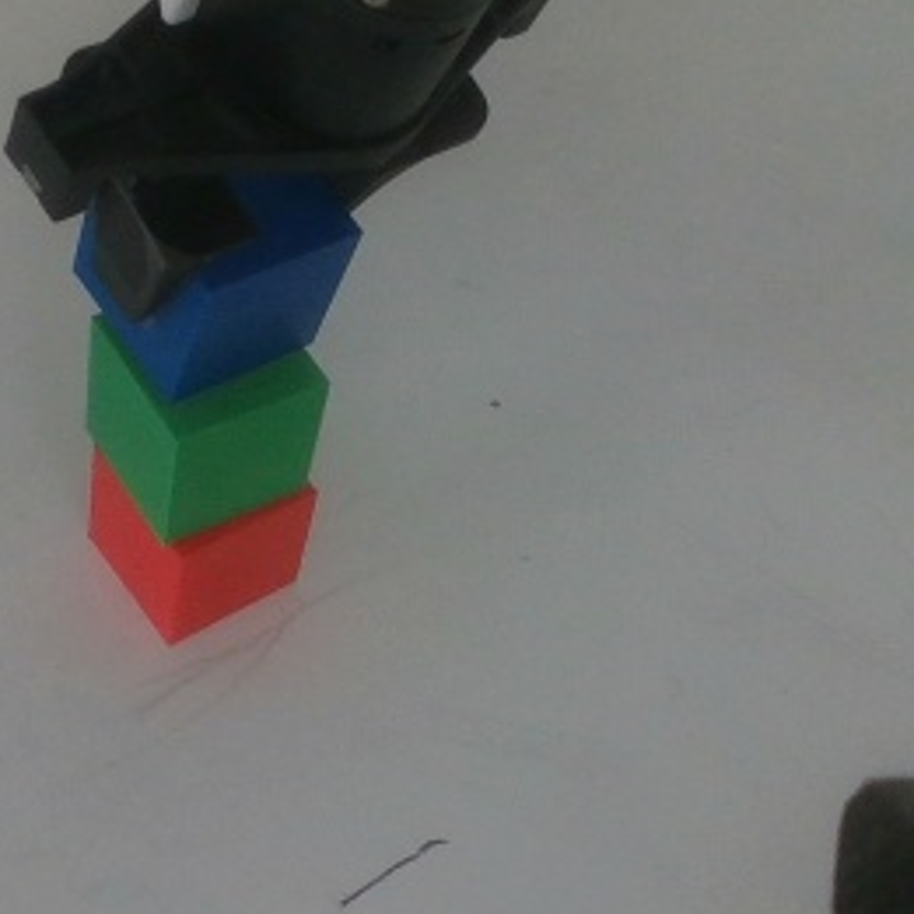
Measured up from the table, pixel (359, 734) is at 0.000 m.
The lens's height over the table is 0.444 m.
